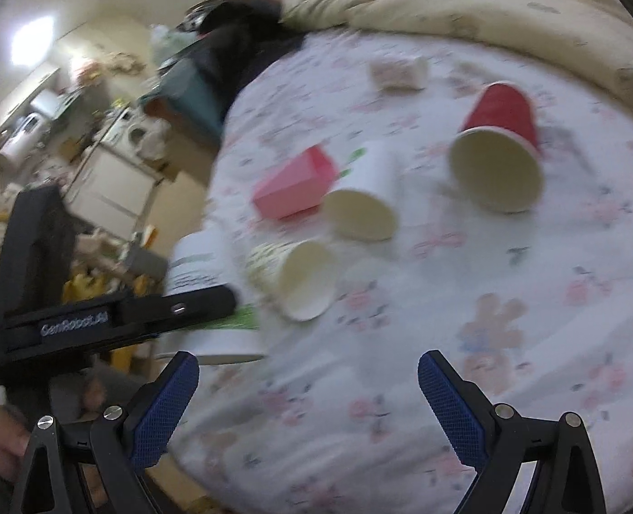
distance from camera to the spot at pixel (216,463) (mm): 213
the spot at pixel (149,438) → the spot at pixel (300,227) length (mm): 278
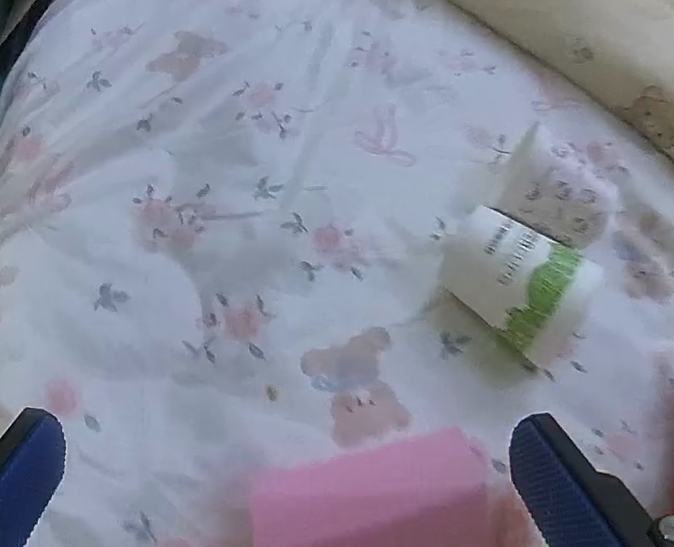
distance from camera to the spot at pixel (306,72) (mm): 385
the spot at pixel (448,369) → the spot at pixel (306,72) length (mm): 245
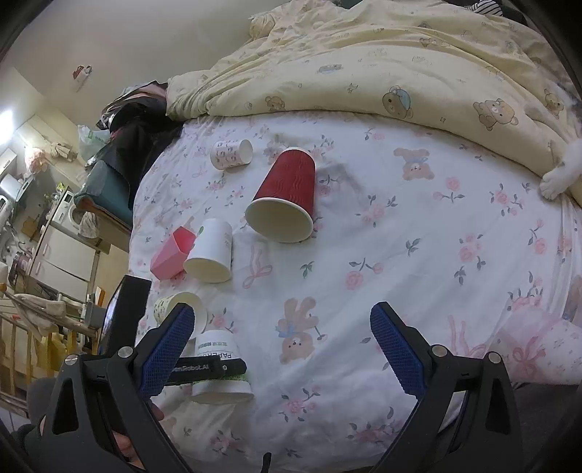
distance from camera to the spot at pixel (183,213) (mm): 469
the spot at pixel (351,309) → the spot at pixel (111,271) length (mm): 2242
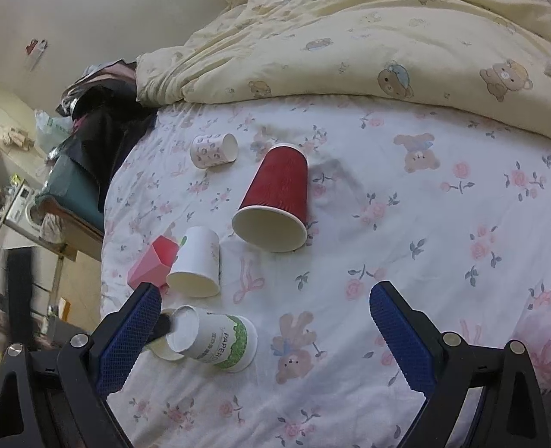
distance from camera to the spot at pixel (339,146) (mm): 343
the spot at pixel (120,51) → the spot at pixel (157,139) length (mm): 1045
